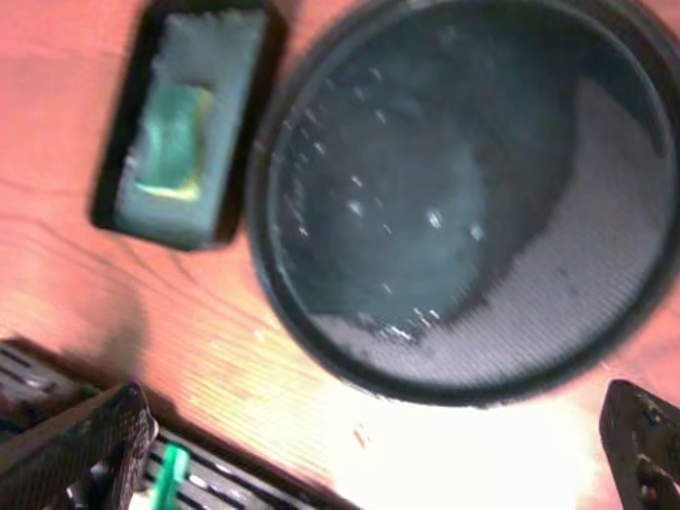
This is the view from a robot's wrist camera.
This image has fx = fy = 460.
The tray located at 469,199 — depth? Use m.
~0.355 meters
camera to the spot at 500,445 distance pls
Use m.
~0.331 meters
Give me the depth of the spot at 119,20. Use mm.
~597 millimeters
